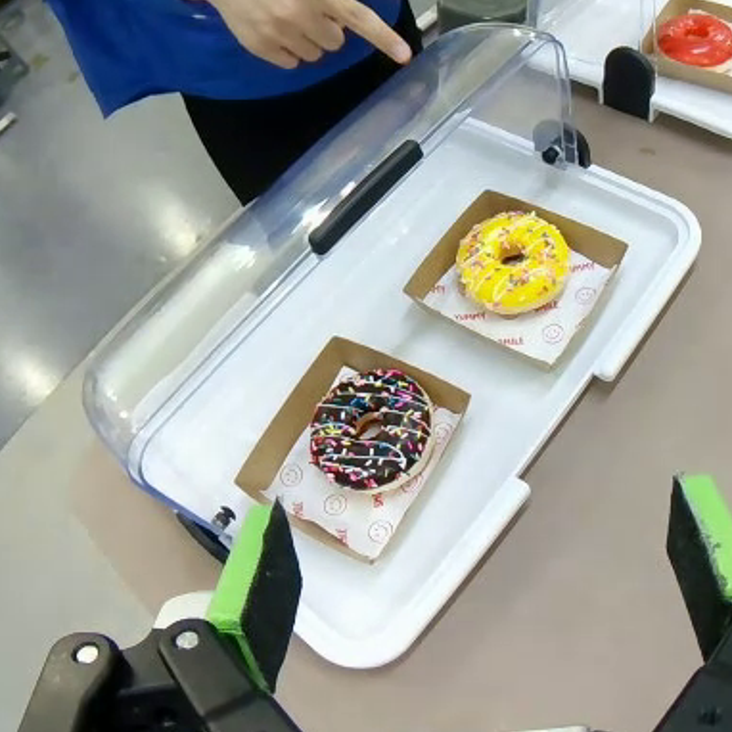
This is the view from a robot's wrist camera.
quick one: does the chocolate donut at (372, 418) move right or left to get to the yellow donut at (514, 259)?
right
With the chocolate donut at (372, 418) as the reference, is the red donut at (692, 39) to its left or right in the image?
right
which way does the yellow donut at (514, 259) move in the image to get to the chocolate donut at (372, 418), up or down?
down
Assess: is the yellow donut at (514, 259) too wide for a finger spread of 9 in?
no
